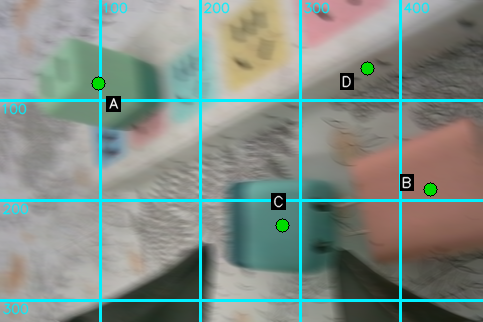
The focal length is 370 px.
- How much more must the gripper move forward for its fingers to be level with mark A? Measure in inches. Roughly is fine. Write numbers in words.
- three inches
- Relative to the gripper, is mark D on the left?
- no
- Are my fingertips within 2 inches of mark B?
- no
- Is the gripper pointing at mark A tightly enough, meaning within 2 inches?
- no
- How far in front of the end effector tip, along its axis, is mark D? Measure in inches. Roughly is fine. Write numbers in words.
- two inches
